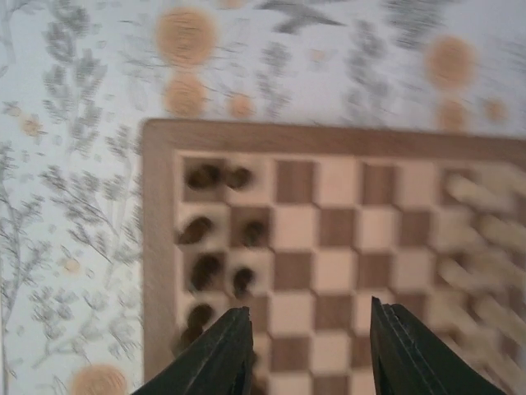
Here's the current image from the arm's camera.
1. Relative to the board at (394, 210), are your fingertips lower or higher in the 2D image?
lower
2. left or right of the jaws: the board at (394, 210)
right
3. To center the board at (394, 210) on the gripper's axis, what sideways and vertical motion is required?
52 millimetres to the right, 42 millimetres down
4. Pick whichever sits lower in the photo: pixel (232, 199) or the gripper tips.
the gripper tips
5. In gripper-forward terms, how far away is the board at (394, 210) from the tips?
around 153 millimetres
